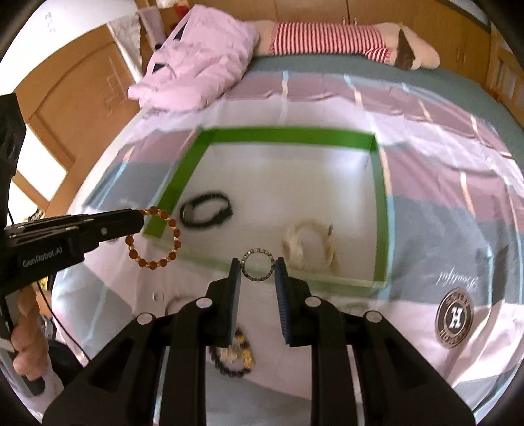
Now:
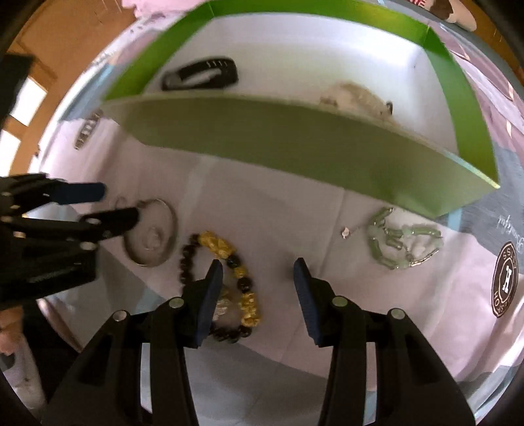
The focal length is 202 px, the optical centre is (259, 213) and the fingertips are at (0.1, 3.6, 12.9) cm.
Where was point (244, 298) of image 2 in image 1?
[244, 352]
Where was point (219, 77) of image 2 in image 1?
[219, 215]
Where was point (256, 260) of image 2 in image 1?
[251, 331]
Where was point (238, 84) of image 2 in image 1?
[232, 217]
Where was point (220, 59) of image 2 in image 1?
[218, 195]
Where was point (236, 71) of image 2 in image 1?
[230, 207]
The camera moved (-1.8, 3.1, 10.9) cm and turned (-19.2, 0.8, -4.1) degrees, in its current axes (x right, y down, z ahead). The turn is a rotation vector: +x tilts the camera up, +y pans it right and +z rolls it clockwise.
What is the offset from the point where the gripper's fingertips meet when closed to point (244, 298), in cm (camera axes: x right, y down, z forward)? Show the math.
In image 1: (244, 352)
Lens distortion: too large to triangulate
Depth by eye ~ 11.9 cm
Right of the camera ~ -0.9 cm
Down from the camera ~ 5.3 cm
Offset = (right, down, depth) - fingertips = (-0.9, 5.3, 11.9) - (0.1, 3.6, 12.9) = (-1.0, 1.7, -1.0) cm
Is that point where the fingertips would close? maybe
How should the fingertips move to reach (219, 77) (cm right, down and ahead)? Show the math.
In image 1: (219, 215)
Lens distortion: too large to triangulate
Depth by eye ~ 15.4 cm
Right of the camera ~ -3.7 cm
Down from the camera ~ -12.7 cm
Offset = (right, down, depth) - fingertips = (-3.7, -12.7, 15.4) - (0.1, 3.6, 12.9) = (-3.8, -16.3, 2.5) cm
Is that point where the fingertips would close? no
